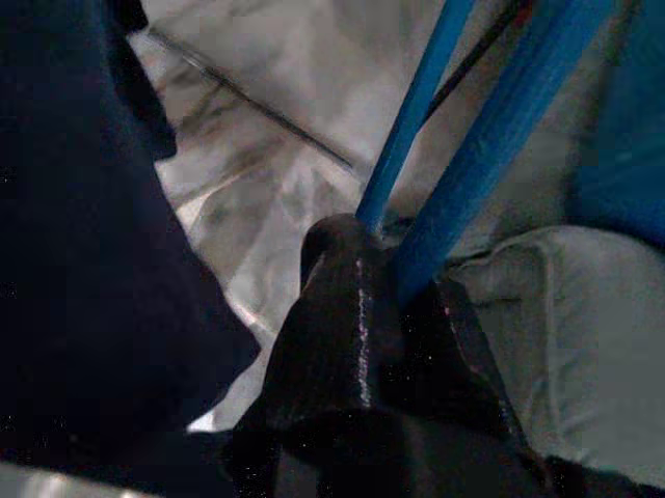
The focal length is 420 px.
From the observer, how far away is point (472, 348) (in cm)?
6.4

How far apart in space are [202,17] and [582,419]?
94.5cm

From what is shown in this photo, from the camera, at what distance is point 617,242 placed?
0.354m

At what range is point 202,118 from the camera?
90.2 centimetres

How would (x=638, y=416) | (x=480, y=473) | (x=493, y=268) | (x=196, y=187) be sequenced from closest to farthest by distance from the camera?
1. (x=480, y=473)
2. (x=638, y=416)
3. (x=493, y=268)
4. (x=196, y=187)

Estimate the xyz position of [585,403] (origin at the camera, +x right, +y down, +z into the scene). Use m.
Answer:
(0.182, 0.115, 0.303)

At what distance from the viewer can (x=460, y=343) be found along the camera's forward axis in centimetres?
6.4

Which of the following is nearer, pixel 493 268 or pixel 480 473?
pixel 480 473

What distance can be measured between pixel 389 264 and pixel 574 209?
1.367 ft

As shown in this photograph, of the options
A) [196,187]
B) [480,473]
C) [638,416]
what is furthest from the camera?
[196,187]

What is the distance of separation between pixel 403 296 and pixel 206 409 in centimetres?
9.0

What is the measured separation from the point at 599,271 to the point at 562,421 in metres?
0.121

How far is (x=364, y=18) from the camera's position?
87.9 centimetres

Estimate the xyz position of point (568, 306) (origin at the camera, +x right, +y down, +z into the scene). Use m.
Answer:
(0.186, 0.049, 0.331)

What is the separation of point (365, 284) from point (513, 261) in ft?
1.210

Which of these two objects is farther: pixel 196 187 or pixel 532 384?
pixel 196 187

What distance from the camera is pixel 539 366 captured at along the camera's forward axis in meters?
0.327

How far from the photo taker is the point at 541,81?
57 mm

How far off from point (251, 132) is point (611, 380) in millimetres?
816

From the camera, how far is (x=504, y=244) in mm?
421

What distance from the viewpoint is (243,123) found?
3.057 ft

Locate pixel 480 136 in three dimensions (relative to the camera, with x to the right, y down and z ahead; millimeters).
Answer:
(22, -16, 62)
